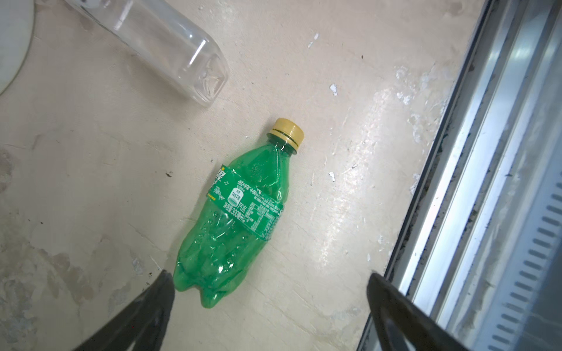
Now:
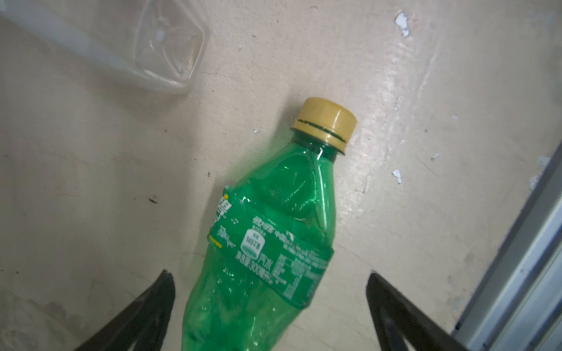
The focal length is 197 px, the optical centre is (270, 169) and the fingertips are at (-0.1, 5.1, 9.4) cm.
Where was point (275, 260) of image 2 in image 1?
[248, 206]
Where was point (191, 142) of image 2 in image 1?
[204, 138]
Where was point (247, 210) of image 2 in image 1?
[235, 176]
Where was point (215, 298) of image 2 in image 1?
[204, 234]
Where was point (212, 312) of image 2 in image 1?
[200, 243]
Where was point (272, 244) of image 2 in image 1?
[247, 196]
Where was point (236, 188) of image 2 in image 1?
[229, 165]
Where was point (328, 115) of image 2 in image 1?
[288, 127]
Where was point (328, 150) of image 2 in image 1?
[287, 147]
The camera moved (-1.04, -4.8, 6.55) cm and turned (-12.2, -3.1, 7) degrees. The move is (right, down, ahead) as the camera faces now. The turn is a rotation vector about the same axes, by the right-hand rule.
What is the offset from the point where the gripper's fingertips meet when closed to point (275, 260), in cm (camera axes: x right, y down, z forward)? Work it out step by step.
Same point in image 1: (248, 206)
Lens distortion: small
With the camera's turn undone = (248, 206) rotated by (12.2, 3.1, -7) degrees = (261, 165)
Disparity in y = 165 - 260 = -95 px
Pixels from centre = 165 - 169 = -4 px
Depth = (focal length * move down - pixels from centre * move ahead) / disparity = (197 * (-4.8) - (-4) * 6.55) / (-95) = (-945.6 - (-26.2)) / (-95) = -919.4 / (-95) = 9.7 cm
Right of the camera ~ 0.3 cm
Down from the camera ~ 4.2 cm
From the fingertips = (right, down, depth) - fingertips = (0.3, 4.2, 9.7) - (-0.1, 5.1, 9.4) = (0.4, -0.9, 0.3) cm
Between the fingers? maybe
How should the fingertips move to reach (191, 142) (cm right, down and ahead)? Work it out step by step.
Same point in image 1: (204, 138)
Lens distortion: small
With the camera's turn undone = (204, 138) rotated by (12.2, 3.1, -7) degrees = (206, 102)
Disparity in y = 102 - 142 = -40 px
Pixels from centre = 102 - 169 = -67 px
Depth = (focal length * move down - pixels from centre * move ahead) / disparity = (197 * (-4.8) - (-67) * 6.55) / (-40) = (-945.6 - (-438.85)) / (-40) = -506.75 / (-40) = 12.7 cm
Right of the camera = (x - centre x) * depth / focal length = (191 - 270) * 12.7 / 197 = -5.1 cm
Down from the camera = (y - centre y) * depth / focal length = (142 - 169) * 12.7 / 197 = -1.7 cm
From the fingertips = (right, down, depth) - fingertips = (-5.1, -1.7, 12.7) - (-0.1, 5.1, 9.4) = (-5.0, -6.8, 3.3) cm
Between the fingers? no
